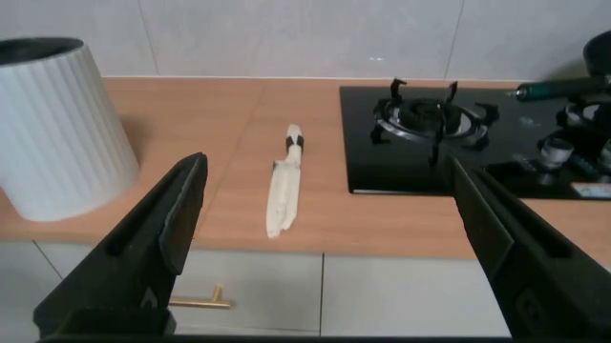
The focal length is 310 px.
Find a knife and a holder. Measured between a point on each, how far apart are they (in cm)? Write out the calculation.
Knife: at (286, 181), depth ~ 43.6 cm
Holder: at (57, 124), depth ~ 36.1 cm
Difference in the image plane ~ 27.3 cm
Depth difference = 43.6 - 36.1 = 7.5 cm
Total distance = sqrt(difference in the image plane**2 + depth difference**2) = sqrt(27.3**2 + 7.5**2) = 28.3 cm
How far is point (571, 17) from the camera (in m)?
0.805
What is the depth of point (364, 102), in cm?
67.7
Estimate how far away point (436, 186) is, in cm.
44.7
